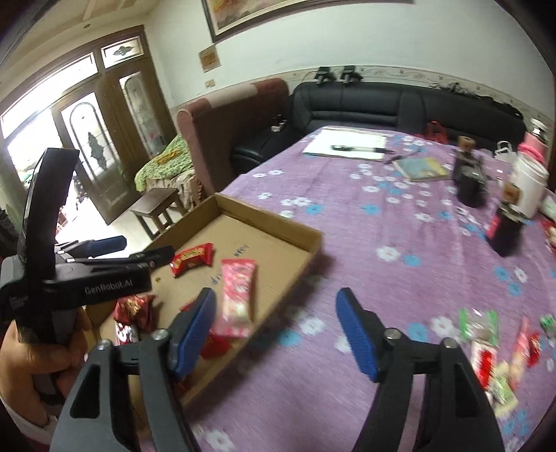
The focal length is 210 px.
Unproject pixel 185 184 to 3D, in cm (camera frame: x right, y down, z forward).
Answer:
(-70.2, -37.8, 149.5)

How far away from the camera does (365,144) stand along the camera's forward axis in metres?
0.459

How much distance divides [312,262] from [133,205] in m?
1.475

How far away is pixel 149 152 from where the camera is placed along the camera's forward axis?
2567 millimetres

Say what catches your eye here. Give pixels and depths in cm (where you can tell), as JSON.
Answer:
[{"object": "white jar", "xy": [528, 188]}, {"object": "book", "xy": [422, 169], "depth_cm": 34.3}, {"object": "pink packet", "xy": [238, 296], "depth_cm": 20.7}, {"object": "pen", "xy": [345, 148], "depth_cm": 45.5}]

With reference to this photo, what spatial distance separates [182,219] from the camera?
0.304 m

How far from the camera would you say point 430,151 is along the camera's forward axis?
15.23 inches

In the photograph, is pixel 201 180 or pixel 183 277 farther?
pixel 201 180

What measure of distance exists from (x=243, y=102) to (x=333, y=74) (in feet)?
2.362

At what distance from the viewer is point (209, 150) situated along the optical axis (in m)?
1.208

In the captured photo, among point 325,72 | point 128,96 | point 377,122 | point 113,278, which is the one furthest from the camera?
point 128,96

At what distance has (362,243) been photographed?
25.1 centimetres

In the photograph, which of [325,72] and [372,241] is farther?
[325,72]

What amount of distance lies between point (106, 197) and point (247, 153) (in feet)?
7.567

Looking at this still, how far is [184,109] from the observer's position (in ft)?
3.281

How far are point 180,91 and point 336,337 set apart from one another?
3235 mm

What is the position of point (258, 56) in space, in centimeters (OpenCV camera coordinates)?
(-17.3, -161.9, 144.9)

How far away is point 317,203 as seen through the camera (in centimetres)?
32.7
